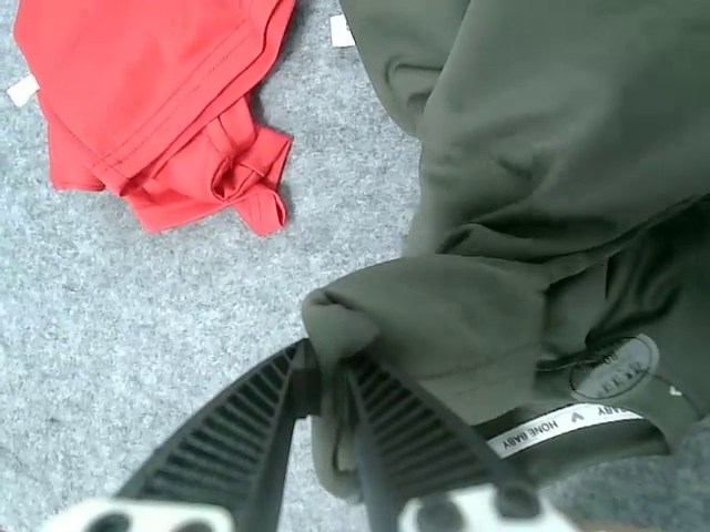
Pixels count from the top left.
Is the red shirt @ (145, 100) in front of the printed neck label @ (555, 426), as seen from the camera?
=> No.
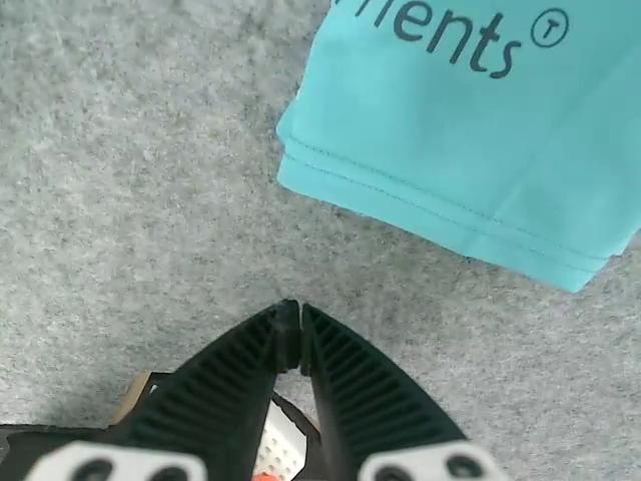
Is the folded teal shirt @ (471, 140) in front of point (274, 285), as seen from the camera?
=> Yes.
